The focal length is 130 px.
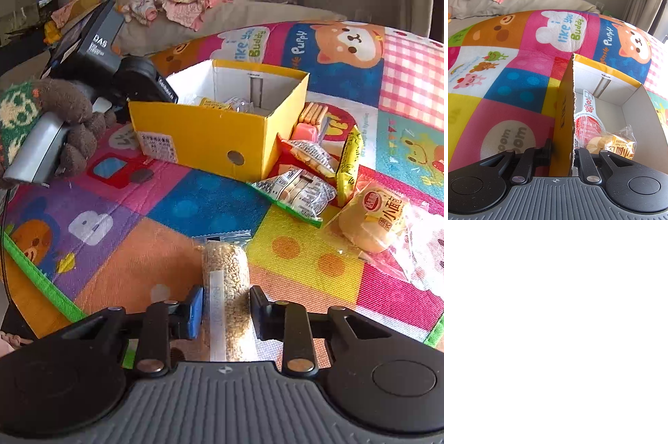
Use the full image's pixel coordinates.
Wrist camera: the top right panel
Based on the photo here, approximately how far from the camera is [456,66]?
25.5 cm

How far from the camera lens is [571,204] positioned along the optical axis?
1.67 inches

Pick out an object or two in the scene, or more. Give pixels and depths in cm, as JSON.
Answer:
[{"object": "wrapped bun", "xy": [617, 144], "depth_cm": 13.2}, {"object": "red-lidded sealed cup", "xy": [586, 127], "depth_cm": 18.3}]

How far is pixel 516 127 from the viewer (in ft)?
0.556

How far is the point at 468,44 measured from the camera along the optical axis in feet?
0.874

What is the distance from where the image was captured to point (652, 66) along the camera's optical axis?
0.315 meters

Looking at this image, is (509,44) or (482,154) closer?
(482,154)

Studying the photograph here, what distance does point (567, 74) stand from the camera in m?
0.162

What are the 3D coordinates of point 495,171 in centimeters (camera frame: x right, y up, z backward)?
(-3.5, -3.5, -6.0)

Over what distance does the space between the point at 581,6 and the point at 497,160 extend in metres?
0.963

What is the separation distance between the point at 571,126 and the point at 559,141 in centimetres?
3.0

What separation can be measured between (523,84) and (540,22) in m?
0.194

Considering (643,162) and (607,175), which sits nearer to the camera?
(607,175)

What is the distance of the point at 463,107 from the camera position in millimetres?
161

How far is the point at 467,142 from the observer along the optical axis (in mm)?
131

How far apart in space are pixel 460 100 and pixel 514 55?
183mm

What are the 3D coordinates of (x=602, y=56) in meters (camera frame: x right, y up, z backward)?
(0.124, 0.146, -0.313)

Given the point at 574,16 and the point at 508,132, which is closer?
the point at 508,132
